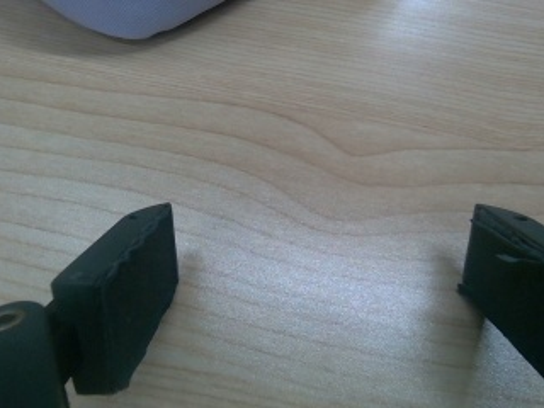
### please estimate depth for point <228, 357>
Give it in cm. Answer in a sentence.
Point <228, 357> sits 9.4 centimetres from the camera.

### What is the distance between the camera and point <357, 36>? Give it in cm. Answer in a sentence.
In this image, the depth of point <357, 36> is roughly 15.0 centimetres.

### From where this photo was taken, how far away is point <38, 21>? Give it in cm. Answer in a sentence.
The depth of point <38, 21> is 16.2 centimetres.

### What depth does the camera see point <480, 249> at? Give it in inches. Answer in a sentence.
The range from the camera to point <480, 249> is 3.1 inches.

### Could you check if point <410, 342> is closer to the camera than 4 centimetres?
Nope.

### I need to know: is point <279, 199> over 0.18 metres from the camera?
Nope.

